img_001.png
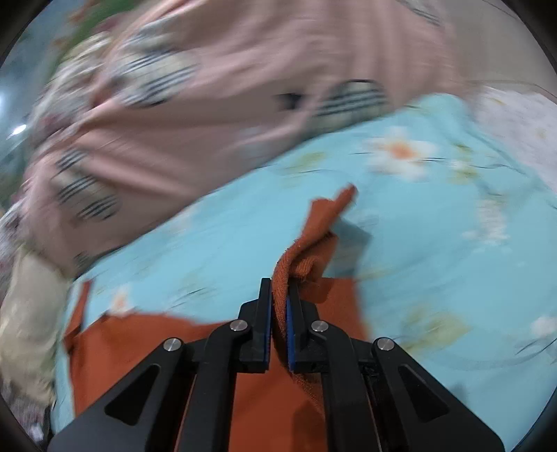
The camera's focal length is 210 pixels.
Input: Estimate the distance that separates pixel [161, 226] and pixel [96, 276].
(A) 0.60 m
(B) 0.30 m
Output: (B)
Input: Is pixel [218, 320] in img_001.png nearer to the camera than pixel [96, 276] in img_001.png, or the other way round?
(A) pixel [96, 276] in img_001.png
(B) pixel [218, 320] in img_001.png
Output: (B)
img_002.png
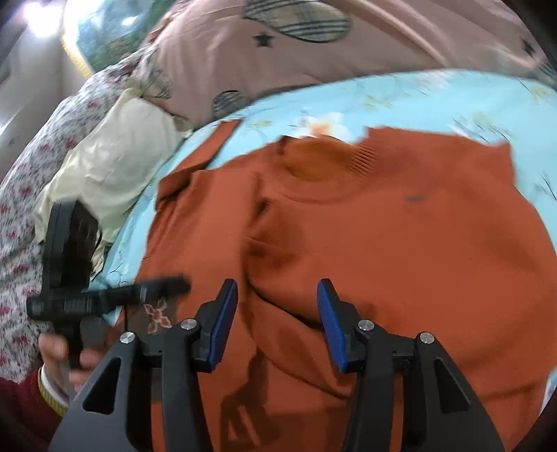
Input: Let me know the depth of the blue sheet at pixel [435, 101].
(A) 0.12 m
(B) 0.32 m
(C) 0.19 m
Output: (C)
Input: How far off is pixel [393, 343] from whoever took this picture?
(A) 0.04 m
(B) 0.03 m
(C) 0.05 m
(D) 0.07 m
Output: (D)
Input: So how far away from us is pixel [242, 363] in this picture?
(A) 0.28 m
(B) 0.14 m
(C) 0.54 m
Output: (B)
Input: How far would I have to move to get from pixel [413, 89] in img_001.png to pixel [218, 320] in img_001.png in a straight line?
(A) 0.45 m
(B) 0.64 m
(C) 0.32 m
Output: (A)
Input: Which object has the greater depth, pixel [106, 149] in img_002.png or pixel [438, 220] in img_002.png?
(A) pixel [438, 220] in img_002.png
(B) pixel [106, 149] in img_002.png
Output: (B)
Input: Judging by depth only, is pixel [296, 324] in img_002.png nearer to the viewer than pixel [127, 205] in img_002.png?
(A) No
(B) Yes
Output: (B)
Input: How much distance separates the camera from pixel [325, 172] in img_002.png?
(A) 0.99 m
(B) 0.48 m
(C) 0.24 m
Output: (C)
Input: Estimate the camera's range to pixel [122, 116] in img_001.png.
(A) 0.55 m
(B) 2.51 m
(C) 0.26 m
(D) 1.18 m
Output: (C)
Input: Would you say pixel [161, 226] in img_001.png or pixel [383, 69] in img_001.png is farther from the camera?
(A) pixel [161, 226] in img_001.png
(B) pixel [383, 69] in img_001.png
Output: (A)
